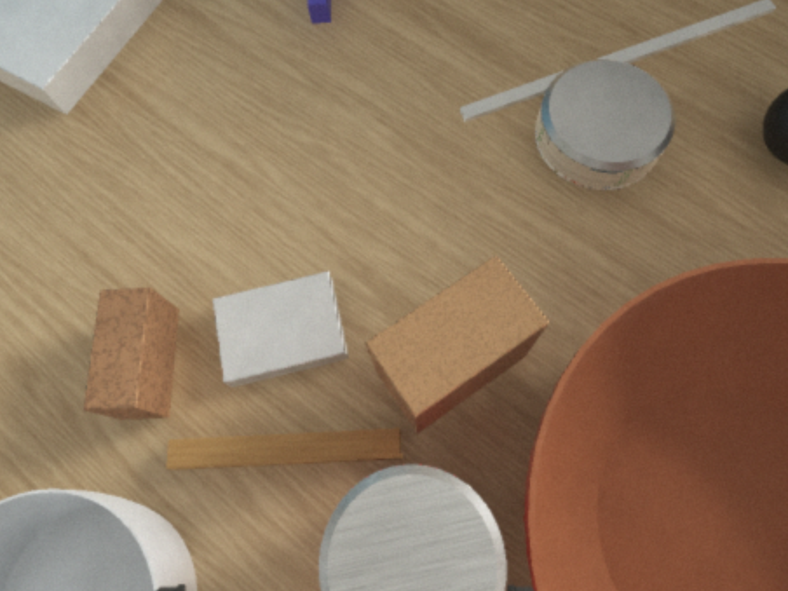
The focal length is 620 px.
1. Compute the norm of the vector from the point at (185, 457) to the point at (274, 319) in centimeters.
9 centimeters
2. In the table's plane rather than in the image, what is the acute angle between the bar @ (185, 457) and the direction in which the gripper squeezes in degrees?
3 deg
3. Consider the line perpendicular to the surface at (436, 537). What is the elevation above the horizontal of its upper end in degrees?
90 deg
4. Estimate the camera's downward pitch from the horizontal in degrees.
73 deg
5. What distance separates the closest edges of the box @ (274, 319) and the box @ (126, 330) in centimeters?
3 centimeters
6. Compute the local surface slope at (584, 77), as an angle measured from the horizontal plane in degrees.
0 deg
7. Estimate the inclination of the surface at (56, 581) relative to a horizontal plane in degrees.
0 deg
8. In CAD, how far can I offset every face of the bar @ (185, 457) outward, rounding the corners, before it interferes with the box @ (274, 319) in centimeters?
3 centimeters
